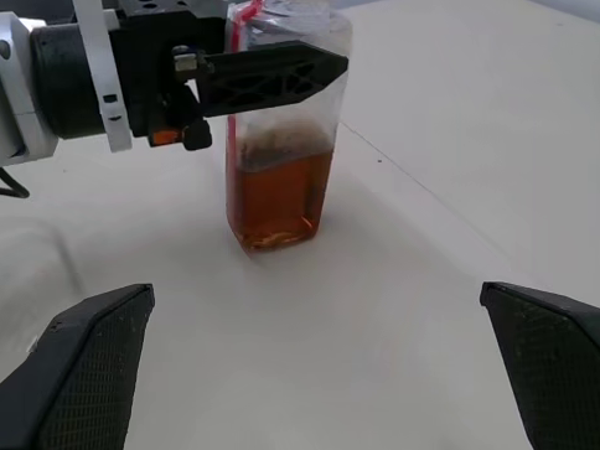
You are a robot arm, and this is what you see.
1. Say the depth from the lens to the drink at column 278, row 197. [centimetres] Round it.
28
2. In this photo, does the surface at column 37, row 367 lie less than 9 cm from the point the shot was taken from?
yes
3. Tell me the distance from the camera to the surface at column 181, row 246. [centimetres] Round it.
30
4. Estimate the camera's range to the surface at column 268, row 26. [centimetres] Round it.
22
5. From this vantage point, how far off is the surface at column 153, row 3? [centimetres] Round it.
20
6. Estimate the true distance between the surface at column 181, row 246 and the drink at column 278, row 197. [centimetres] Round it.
7
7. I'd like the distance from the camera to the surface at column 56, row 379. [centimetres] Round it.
6
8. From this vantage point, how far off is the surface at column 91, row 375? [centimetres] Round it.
7
